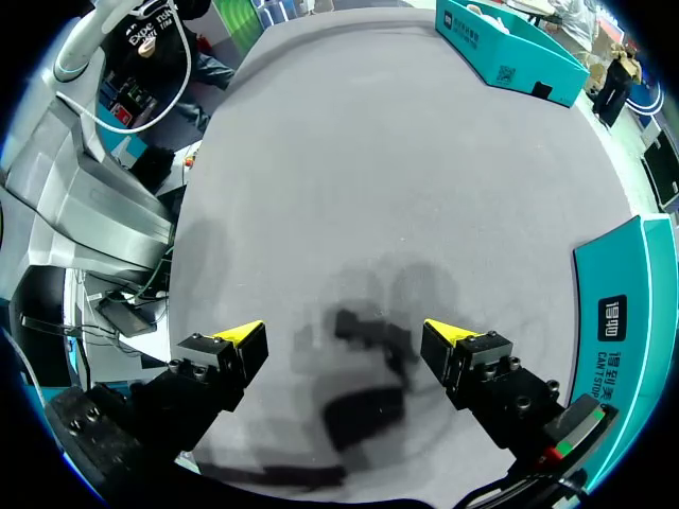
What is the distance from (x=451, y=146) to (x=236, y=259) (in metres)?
0.336

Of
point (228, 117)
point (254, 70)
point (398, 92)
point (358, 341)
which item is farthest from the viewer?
point (254, 70)

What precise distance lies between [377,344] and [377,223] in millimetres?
136

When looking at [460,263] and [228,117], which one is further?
[228,117]

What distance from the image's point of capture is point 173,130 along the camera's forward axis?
1595mm

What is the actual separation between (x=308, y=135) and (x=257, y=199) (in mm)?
127

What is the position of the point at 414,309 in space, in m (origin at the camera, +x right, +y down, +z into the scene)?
(0.074, 0.070, 0.223)

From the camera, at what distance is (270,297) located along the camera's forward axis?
0.252m

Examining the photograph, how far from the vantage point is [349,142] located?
29.9cm

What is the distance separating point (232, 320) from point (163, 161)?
87.1 centimetres

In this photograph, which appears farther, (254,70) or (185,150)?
(185,150)

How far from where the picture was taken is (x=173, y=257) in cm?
29.7

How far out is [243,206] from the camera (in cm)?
29.7

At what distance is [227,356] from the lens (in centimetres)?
6.9

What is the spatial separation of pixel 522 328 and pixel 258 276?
13.09 inches

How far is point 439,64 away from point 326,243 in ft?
1.512

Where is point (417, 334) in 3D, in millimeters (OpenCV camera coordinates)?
(77, 96, 215)

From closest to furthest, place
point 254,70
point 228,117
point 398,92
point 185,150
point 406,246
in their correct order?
point 406,246 < point 398,92 < point 228,117 < point 254,70 < point 185,150

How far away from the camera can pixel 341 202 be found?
0.273 metres

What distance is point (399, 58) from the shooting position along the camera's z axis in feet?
1.180

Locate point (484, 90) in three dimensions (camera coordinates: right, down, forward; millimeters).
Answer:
(277, -303, 302)

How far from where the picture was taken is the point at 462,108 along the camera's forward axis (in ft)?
0.960

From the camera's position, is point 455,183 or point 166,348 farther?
point 166,348
